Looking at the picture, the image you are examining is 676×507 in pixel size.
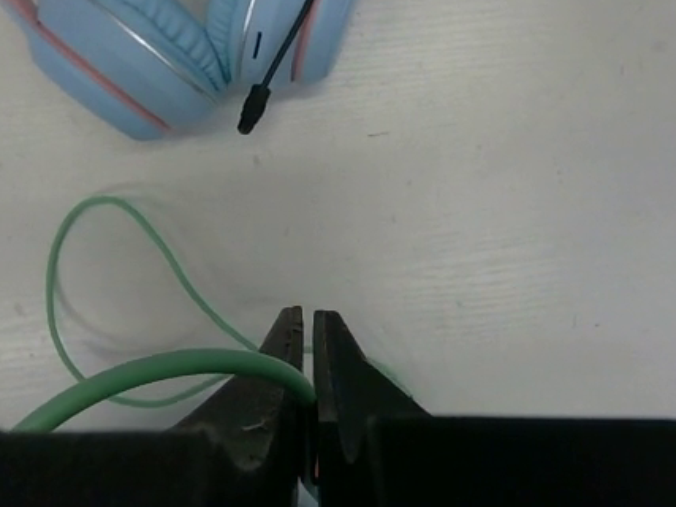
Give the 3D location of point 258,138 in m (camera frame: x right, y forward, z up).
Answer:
(-0.039, 0.306, 0.057)

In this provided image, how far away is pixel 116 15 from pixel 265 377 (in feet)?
0.57

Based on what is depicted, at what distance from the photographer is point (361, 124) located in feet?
1.01

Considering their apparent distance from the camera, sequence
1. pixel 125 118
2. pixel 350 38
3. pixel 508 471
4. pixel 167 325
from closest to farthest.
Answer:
pixel 508 471, pixel 125 118, pixel 350 38, pixel 167 325

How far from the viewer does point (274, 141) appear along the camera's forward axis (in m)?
0.31

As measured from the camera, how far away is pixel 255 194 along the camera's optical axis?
0.31m

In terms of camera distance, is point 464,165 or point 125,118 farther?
point 464,165

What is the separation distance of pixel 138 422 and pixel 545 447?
327mm

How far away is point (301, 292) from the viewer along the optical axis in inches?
12.72

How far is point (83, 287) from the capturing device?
31.3cm

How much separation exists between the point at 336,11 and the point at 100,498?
22.7 centimetres

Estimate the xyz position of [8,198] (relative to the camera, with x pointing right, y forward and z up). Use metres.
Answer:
(-0.164, 0.301, 0.027)

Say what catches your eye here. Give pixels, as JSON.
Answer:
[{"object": "pale-green cable", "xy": [178, 365]}]

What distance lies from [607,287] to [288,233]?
0.17 m

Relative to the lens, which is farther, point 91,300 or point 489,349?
point 489,349

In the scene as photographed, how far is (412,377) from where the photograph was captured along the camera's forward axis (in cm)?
33.8

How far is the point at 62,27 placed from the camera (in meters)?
0.22

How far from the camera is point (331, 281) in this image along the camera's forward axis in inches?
12.73
